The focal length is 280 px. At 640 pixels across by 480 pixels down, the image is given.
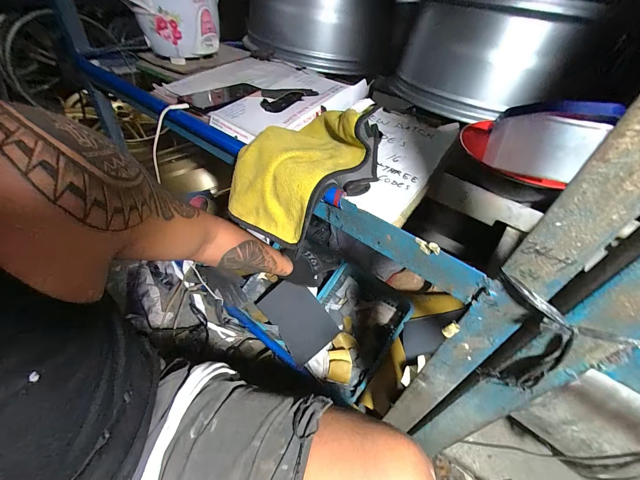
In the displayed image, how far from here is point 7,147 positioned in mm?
148

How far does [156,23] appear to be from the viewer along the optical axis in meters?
0.62

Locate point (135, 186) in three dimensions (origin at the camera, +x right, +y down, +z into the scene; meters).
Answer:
(-0.143, -0.041, 0.220)

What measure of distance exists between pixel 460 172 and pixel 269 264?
1.250 feet

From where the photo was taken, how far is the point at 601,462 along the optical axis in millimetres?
490

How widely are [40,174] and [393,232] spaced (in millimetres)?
293

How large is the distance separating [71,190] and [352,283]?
2.457 ft

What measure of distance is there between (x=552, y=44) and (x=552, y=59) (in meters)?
0.03

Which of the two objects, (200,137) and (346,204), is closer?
(346,204)

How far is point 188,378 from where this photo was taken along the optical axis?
43.6 centimetres

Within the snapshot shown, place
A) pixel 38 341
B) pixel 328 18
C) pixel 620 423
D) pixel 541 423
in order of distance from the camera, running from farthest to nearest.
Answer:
pixel 328 18 → pixel 541 423 → pixel 620 423 → pixel 38 341

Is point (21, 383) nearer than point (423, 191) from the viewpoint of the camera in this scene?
Yes

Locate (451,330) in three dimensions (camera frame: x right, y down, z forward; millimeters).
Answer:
(153, 105, 331)

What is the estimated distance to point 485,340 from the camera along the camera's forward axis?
319mm

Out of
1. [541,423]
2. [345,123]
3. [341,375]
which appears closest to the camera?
[345,123]

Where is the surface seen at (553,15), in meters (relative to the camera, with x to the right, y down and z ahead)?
(0.434, -0.418, 0.530)

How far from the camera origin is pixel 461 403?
39.4 centimetres

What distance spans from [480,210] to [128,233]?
1.417ft

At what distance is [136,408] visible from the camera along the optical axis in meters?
0.36

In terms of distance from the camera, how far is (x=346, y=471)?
1.028 feet

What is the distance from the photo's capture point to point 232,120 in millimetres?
458

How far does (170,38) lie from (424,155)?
62.8 cm

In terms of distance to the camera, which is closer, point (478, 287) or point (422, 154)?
point (478, 287)
